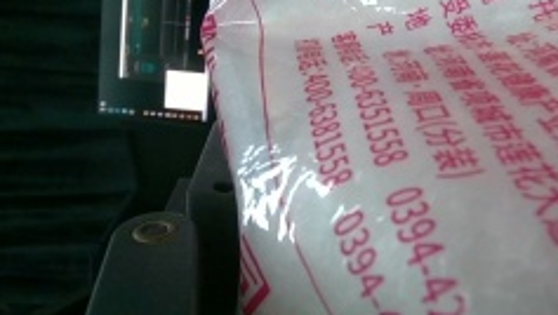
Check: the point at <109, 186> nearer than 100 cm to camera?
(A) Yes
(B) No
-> B
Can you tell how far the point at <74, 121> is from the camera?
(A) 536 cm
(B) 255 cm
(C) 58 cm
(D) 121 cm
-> B
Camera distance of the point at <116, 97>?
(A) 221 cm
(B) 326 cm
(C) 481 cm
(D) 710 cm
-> A
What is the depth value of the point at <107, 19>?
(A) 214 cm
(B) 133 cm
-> A
